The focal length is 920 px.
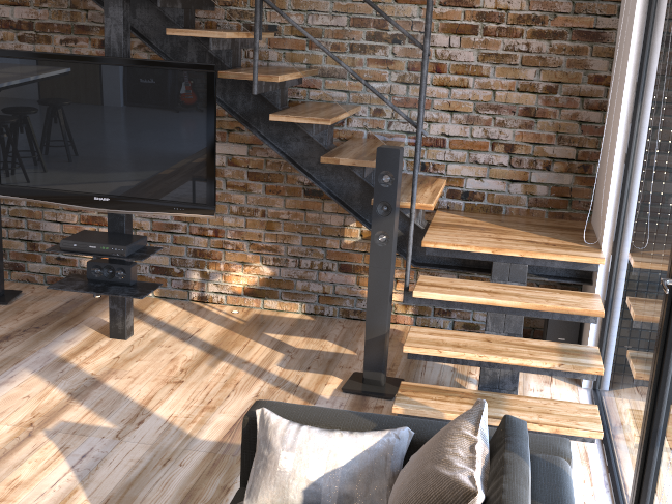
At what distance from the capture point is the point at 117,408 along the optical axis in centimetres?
417

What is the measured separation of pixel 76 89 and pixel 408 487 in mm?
3065

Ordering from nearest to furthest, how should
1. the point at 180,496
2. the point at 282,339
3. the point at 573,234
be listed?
the point at 180,496 < the point at 573,234 < the point at 282,339

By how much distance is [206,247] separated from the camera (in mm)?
5706

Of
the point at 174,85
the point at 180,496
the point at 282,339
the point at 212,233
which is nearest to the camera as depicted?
the point at 180,496

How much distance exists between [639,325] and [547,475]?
1.27 m

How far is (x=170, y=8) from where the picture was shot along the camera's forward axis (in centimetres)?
486

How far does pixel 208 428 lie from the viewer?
158 inches

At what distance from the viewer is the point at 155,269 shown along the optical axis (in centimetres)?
580

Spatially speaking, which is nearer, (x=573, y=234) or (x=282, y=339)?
(x=573, y=234)

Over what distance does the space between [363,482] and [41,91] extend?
2.98 meters

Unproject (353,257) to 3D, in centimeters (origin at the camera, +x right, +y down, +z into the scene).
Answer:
(11, 3, 554)

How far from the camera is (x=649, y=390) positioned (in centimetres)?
307

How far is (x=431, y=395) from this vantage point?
13.2 ft

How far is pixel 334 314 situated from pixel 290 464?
3.05 m

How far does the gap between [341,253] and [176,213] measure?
1.22 metres

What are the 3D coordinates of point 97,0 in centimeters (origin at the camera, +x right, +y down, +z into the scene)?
(-126, -133, 496)

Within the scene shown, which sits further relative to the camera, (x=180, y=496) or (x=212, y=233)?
(x=212, y=233)

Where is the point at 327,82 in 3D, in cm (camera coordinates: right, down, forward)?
(-4, -80, 436)

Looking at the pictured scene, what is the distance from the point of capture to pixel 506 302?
4232 mm

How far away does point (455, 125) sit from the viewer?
525 cm

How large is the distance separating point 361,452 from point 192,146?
239 centimetres

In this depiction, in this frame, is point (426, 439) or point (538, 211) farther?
point (538, 211)
